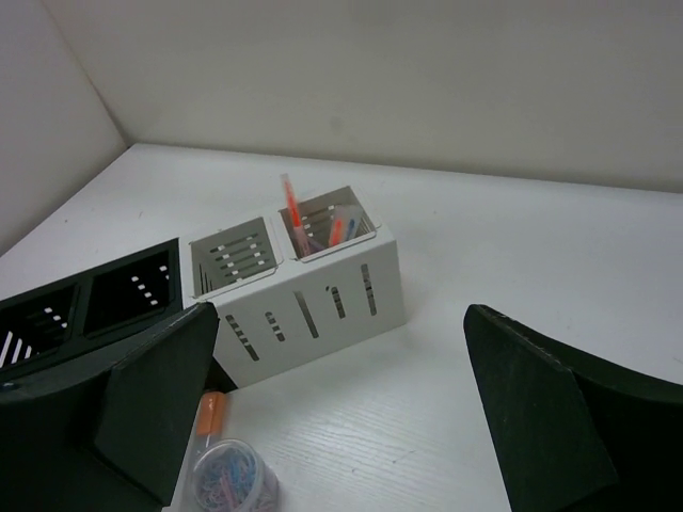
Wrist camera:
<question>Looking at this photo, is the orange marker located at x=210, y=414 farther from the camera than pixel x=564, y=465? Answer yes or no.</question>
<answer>yes</answer>
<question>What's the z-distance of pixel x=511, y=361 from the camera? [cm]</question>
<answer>10.7 cm</answer>
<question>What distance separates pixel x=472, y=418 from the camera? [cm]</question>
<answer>36.7 cm</answer>
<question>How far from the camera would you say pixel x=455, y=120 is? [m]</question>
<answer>0.556 m</answer>
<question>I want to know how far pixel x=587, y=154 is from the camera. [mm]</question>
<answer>517 mm</answer>
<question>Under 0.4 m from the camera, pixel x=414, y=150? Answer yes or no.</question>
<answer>no</answer>
